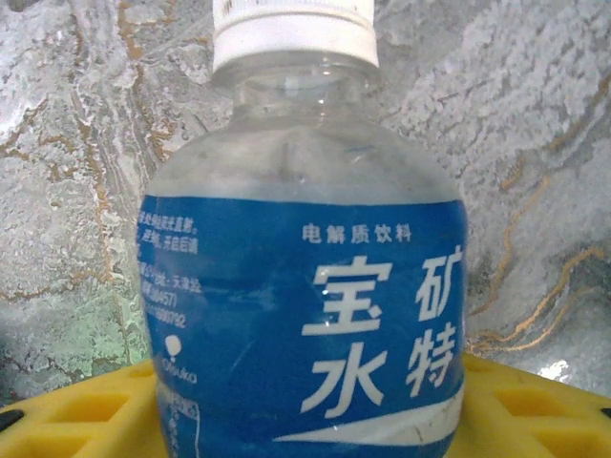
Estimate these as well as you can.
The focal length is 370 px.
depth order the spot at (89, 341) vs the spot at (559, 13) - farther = The spot at (89, 341)
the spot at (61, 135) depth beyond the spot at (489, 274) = 1.1 in
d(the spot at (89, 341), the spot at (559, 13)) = 7.0 in
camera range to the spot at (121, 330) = 5.3 in
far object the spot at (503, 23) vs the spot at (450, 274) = The spot at (503, 23)
